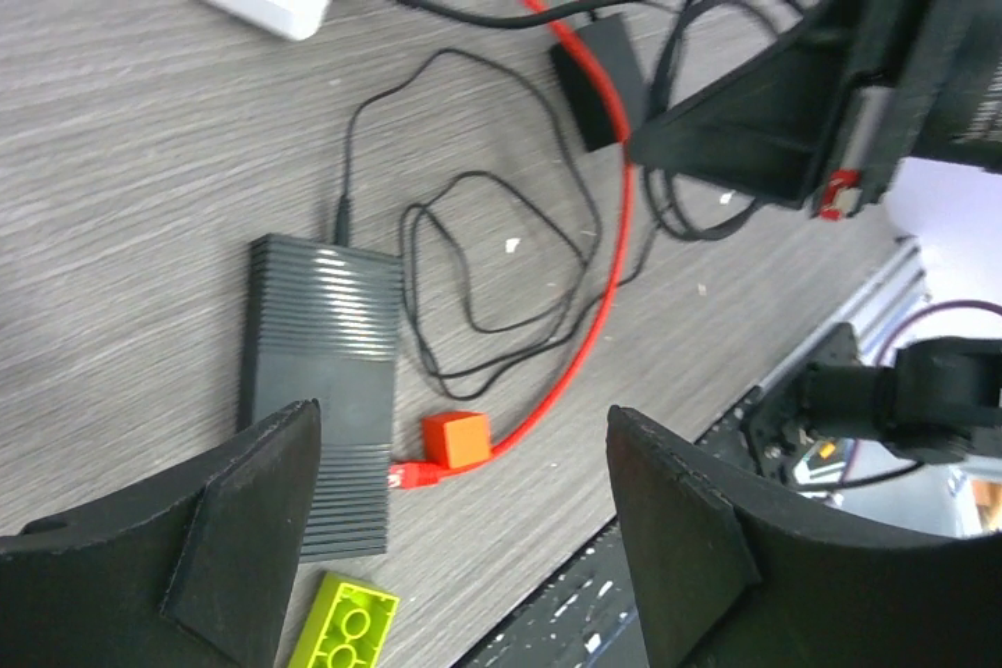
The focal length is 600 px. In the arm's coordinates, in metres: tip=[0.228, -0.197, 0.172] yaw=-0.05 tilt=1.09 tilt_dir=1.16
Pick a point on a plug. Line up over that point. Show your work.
Plug: at (407, 475)
Spot straight below the gripper: (276, 406)
Error right in the image ≈ 0.061 m
Error up in the image ≈ -0.034 m
Image right, in the arm's axes = (cos(yaw), sin(yaw)) = (cos(-0.05), sin(-0.05)) = (0.999, -0.050)
Image up, in the arm's axes = (-sin(yaw), cos(yaw)) = (0.050, 0.999)
Move = error right × image right + error up × image up = 0.061 × (0.999, -0.050) + (-0.034) × (0.050, 0.999) = (0.059, -0.037) m
Goal = tip + move = (0.228, -0.197) + (0.059, -0.037) = (0.287, -0.234) m
Distance to move = √(0.059² + (-0.037)²) = 0.070 m
Lined up before the move (within 0.02 m)? 0.070 ≥ 0.02, so no
